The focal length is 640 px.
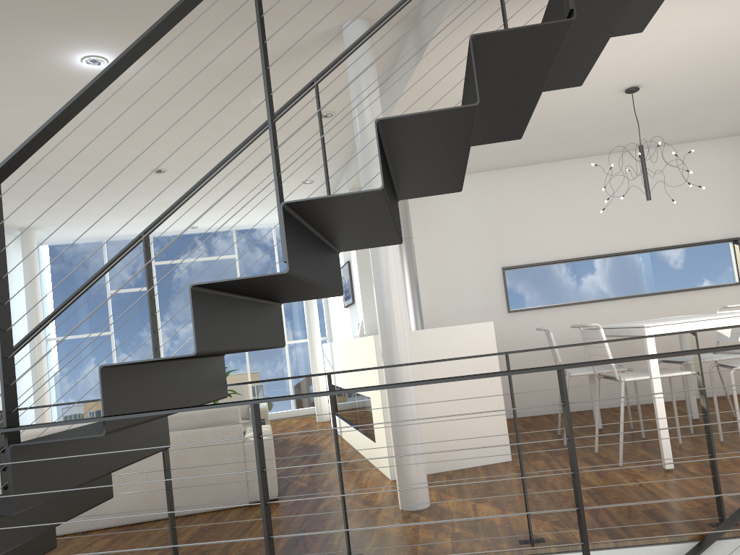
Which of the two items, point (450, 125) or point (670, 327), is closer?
point (450, 125)

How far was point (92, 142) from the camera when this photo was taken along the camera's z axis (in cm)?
444

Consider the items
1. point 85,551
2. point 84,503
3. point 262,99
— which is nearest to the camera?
point 84,503

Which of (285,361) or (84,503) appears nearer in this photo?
(84,503)

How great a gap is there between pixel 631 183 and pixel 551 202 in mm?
708

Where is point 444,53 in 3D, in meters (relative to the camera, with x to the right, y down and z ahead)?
(0.37, -1.21, 3.22)

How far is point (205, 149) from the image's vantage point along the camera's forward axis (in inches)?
191

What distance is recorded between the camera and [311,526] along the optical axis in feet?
9.66

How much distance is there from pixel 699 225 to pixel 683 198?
0.27 m

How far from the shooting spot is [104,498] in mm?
2402

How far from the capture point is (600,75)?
3768 mm

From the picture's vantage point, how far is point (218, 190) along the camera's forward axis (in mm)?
6091

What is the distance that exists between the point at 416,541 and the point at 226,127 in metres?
3.11

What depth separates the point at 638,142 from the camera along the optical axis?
5.36 metres

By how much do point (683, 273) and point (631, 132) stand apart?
4.61 ft

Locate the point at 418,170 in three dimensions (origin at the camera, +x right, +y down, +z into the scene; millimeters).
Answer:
(152, -390, 2025)

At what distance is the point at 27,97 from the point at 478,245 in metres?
3.64

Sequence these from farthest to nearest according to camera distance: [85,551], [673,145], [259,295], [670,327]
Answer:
[673,145] > [670,327] > [85,551] > [259,295]

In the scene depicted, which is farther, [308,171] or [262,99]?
[308,171]

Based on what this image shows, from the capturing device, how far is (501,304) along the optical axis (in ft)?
18.6

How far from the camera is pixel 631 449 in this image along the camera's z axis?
3.77 meters

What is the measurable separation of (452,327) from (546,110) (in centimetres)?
164

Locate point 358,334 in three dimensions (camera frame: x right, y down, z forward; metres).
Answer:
(-0.09, 0.33, 5.24)
